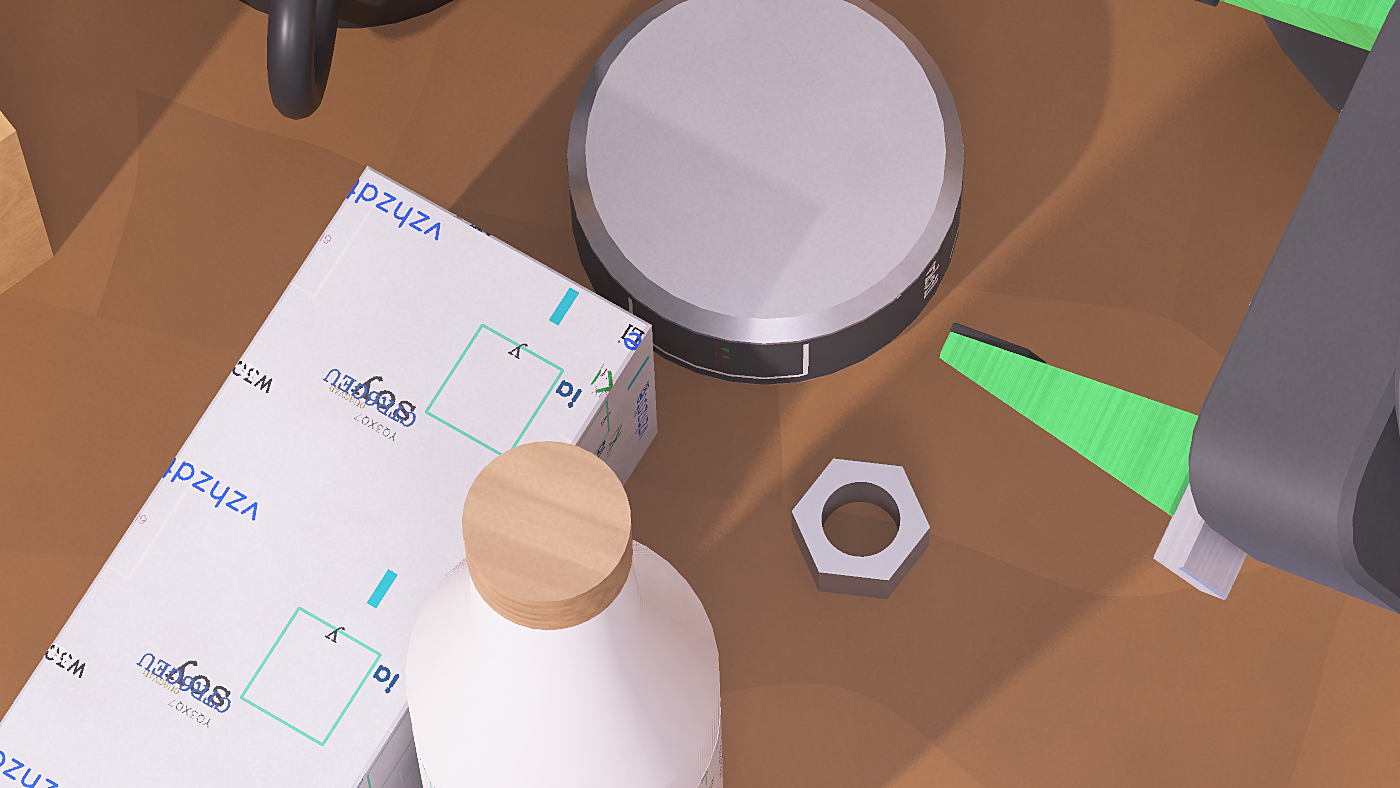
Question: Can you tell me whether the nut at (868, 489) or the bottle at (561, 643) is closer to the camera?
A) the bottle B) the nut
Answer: A

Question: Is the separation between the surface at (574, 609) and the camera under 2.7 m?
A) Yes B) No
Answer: A

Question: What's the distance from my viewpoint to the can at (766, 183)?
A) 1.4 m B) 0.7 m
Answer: A

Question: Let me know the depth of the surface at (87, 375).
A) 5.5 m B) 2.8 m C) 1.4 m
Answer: C

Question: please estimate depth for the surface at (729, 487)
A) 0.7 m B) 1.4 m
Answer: B

